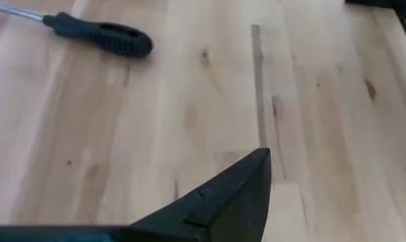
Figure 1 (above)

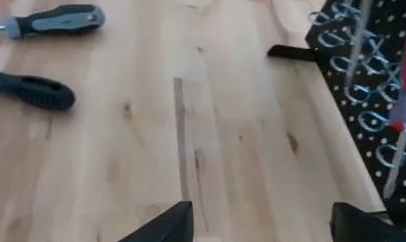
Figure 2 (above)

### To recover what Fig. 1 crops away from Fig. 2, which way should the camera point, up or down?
up

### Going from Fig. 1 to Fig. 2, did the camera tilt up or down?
up

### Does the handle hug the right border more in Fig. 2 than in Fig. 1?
no

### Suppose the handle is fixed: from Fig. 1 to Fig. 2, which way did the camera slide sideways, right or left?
right

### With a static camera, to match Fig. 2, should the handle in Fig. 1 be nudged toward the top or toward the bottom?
toward the bottom

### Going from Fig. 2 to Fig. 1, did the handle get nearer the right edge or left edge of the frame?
right edge

